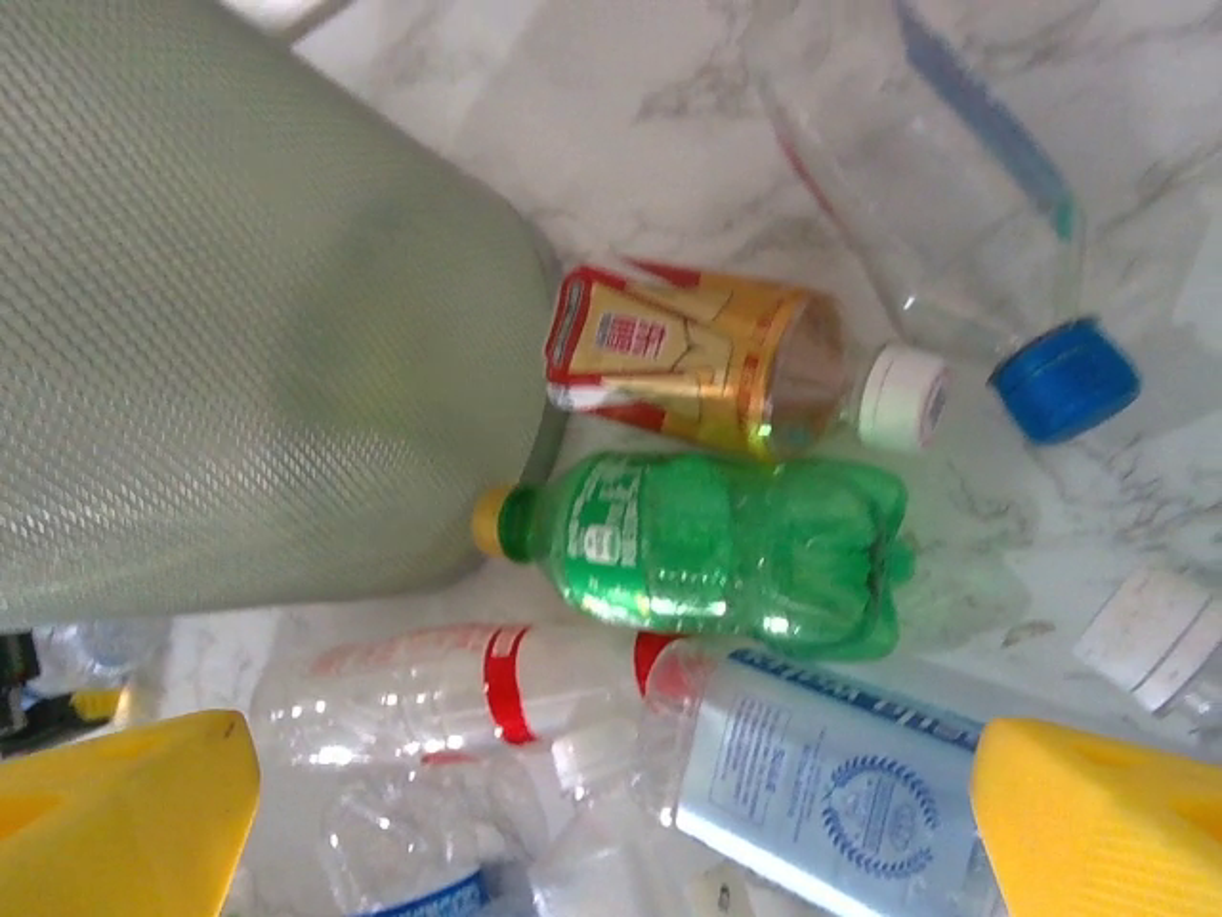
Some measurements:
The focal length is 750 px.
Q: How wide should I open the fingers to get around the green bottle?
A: 5.5 cm
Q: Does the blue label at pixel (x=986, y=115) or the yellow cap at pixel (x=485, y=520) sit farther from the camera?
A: the yellow cap
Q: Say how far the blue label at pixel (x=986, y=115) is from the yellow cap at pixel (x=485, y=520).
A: 21.1 cm
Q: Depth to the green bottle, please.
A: 22.8 cm
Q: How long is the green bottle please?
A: 15.9 cm
